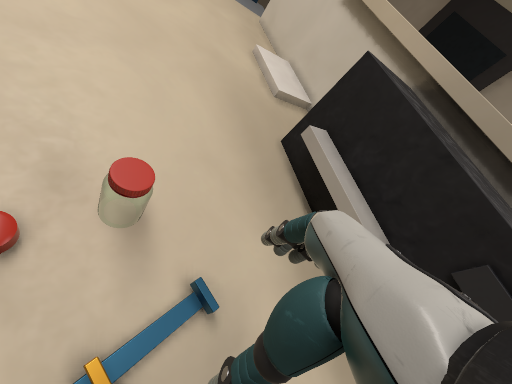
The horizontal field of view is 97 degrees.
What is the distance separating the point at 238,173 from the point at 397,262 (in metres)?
0.552

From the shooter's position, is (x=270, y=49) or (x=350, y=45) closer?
(x=350, y=45)

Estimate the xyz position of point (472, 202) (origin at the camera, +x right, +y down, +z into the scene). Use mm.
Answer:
(416, 20, 432)

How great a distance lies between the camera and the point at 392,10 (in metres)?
0.806

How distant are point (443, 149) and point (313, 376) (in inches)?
20.91

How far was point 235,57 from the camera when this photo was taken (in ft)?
3.245

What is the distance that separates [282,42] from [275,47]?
5.8cm

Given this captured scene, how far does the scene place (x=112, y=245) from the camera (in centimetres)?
36.6

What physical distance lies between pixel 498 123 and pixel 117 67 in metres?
1.004

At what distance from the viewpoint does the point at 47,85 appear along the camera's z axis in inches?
17.35

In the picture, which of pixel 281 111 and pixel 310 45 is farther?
pixel 310 45

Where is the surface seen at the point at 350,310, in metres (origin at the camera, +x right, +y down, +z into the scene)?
(0.032, 0.040, 0.075)

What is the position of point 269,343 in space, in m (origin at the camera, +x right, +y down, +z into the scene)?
(0.006, 0.067, 0.100)

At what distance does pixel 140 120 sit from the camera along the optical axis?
1.721 feet

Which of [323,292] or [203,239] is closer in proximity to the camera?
[323,292]

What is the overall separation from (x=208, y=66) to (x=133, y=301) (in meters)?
0.786

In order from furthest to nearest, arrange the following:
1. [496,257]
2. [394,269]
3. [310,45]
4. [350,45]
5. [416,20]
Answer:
[416,20]
[310,45]
[350,45]
[496,257]
[394,269]

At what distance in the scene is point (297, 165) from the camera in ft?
2.535

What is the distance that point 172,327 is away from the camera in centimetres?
34.8

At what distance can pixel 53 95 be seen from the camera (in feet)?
1.435

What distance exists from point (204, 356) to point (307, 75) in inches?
47.78

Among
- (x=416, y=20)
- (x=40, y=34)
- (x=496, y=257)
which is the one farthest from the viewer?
(x=416, y=20)

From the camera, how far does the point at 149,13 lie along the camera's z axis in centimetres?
77.8
